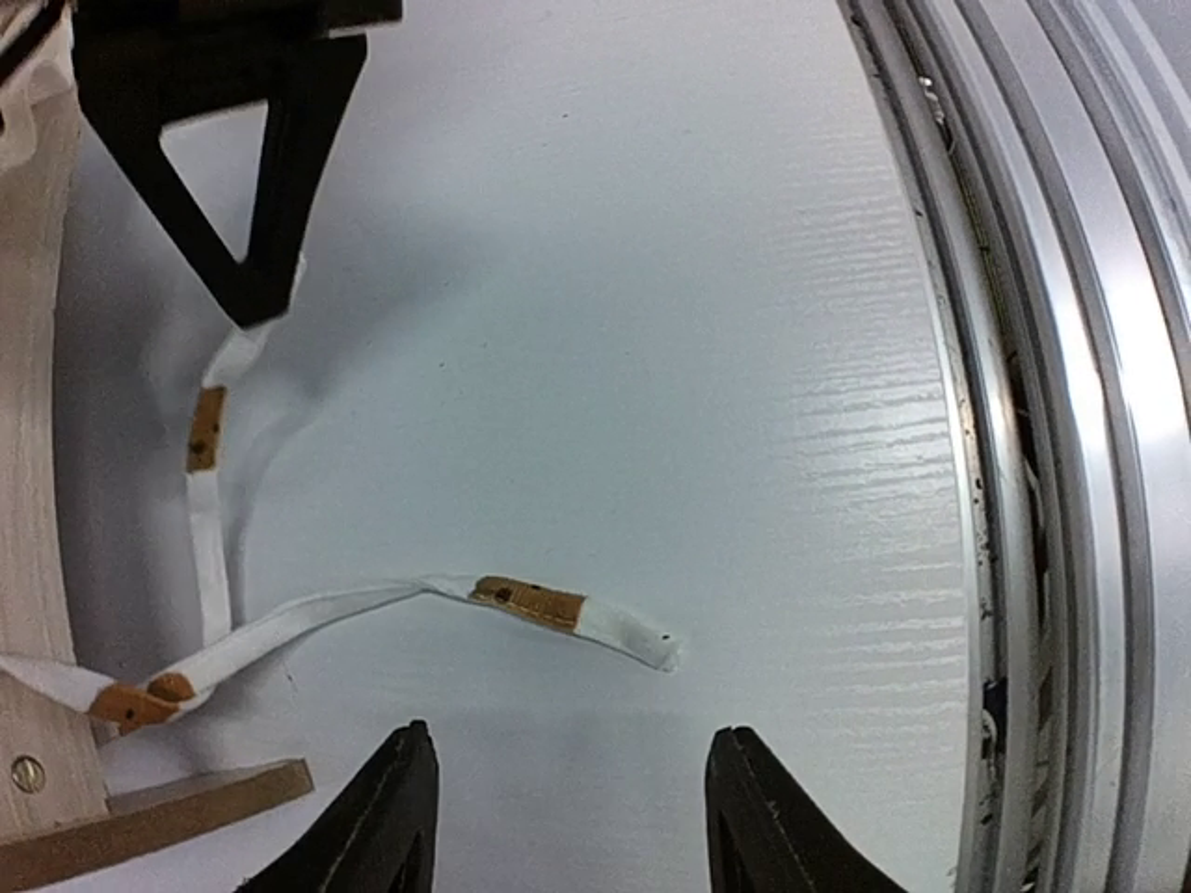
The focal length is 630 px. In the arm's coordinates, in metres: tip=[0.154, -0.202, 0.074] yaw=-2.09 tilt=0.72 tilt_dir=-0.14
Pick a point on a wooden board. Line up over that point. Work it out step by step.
Wooden board: pixel (172, 813)
Going straight down, the gripper lands at: (662, 686)
Error right in the picture: about -0.129 m
Error up in the picture: about -0.047 m
Picture right, in the arm's axes = (cos(yaw), sin(yaw)) = (cos(-2.09), sin(-2.09)) = (-0.496, -0.868)
Picture up, in the arm's axes = (-sin(yaw), cos(yaw)) = (0.868, -0.496)
Move = error right * picture right + error up * picture up = -0.129 * (-0.496, -0.868) + (-0.047) * (0.868, -0.496) = (0.023, 0.135) m
Goal = tip + move = (0.154, -0.202) + (0.023, 0.135) = (0.177, -0.067) m
Distance to move = sqrt(0.023^2 + 0.135^2) = 0.137 m
Lined up already (within 0.02 m)? 0.137 >= 0.02, so no
